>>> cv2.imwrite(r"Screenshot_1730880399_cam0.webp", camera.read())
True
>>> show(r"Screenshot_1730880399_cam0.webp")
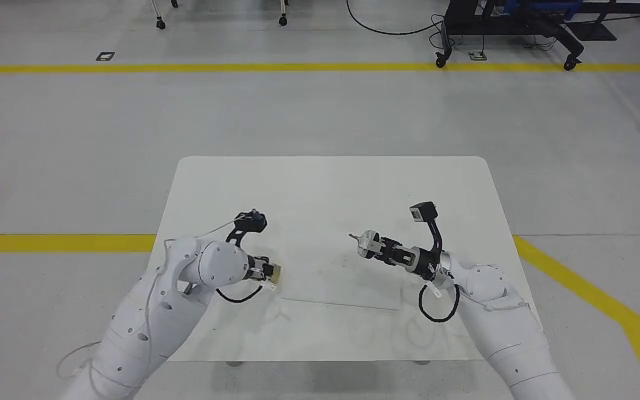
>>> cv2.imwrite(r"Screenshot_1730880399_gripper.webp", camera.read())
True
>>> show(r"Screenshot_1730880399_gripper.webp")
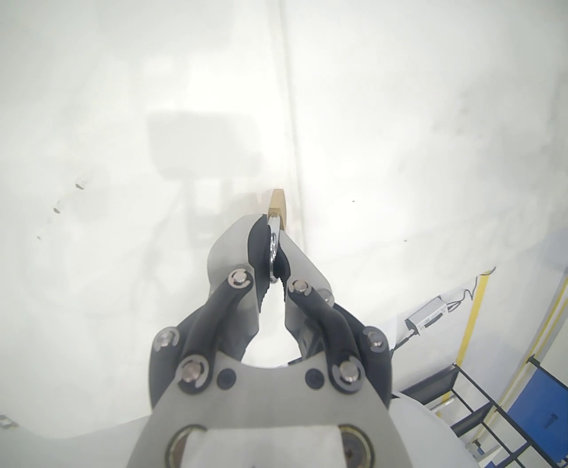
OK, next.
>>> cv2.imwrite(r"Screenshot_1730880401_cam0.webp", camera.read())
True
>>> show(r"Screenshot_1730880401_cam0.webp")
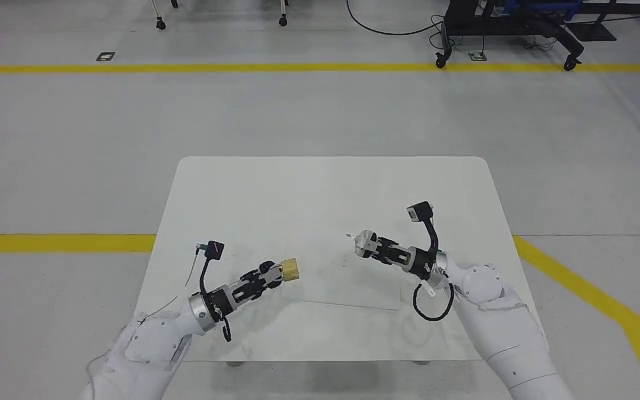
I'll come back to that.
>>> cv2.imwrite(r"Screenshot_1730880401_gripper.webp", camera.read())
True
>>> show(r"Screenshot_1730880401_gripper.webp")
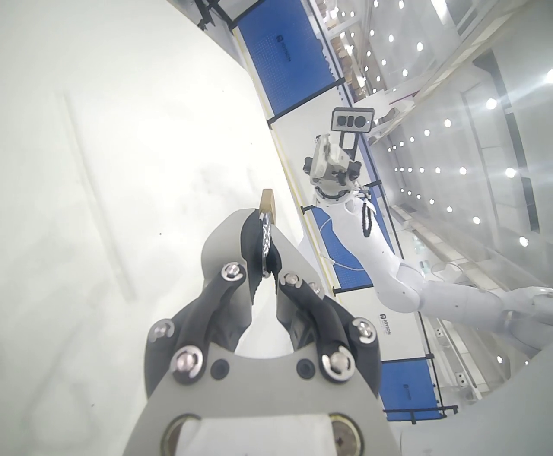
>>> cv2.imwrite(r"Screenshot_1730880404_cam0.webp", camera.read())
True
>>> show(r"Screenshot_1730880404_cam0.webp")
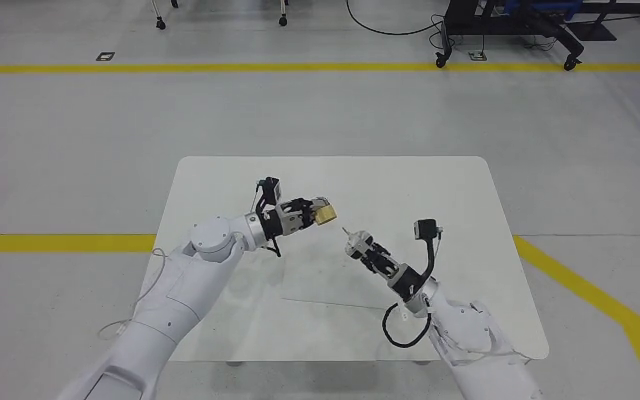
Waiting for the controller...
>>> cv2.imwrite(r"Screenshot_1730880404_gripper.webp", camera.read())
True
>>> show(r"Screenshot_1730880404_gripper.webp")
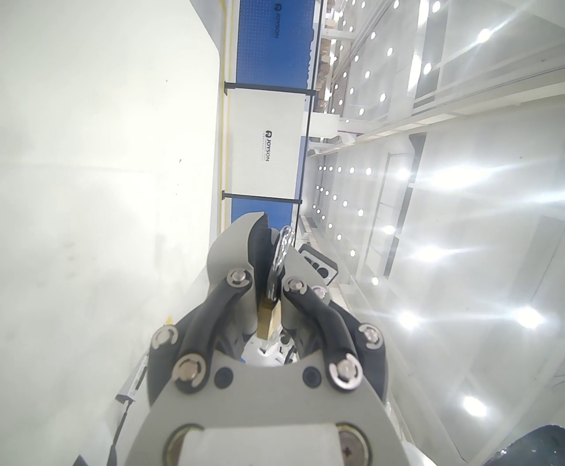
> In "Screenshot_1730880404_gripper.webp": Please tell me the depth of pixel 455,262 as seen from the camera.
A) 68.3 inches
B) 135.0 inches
B) 135.0 inches
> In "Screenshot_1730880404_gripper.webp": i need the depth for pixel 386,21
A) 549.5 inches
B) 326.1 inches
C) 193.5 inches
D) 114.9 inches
C) 193.5 inches
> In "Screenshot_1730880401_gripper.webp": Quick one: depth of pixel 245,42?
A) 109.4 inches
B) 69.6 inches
A) 109.4 inches
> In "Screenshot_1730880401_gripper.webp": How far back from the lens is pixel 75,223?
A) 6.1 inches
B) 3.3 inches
A) 6.1 inches
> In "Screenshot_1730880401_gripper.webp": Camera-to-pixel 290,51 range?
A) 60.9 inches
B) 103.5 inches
B) 103.5 inches
